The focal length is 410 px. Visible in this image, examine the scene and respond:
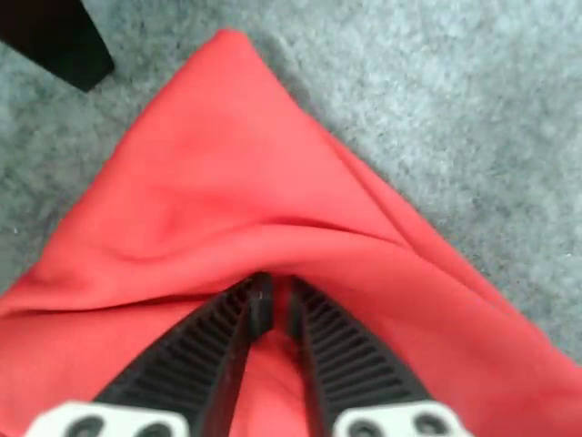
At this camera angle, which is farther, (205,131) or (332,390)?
(205,131)

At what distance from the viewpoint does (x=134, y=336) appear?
12.1 centimetres

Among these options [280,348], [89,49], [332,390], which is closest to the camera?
[332,390]

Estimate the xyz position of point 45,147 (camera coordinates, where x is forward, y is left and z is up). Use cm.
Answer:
(12.8, 7.5, 2.1)

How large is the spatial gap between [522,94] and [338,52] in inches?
2.46

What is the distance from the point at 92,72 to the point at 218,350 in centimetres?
8.5

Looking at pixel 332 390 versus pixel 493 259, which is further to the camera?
pixel 493 259

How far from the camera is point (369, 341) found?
97 millimetres

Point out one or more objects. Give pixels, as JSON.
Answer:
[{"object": "red shirt", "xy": [228, 182]}]

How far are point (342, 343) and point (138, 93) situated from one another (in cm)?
9.5

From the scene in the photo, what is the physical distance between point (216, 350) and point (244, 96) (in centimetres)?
7.1

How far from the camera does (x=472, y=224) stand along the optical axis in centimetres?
14.3

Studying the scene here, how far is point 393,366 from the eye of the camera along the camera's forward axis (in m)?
0.09

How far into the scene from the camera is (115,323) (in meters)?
0.12

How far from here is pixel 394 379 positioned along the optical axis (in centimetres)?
8.6

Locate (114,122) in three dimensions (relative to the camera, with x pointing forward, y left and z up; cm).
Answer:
(12.9, 5.4, 2.9)

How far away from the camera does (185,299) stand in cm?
12.9

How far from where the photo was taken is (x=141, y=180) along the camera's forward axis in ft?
0.40
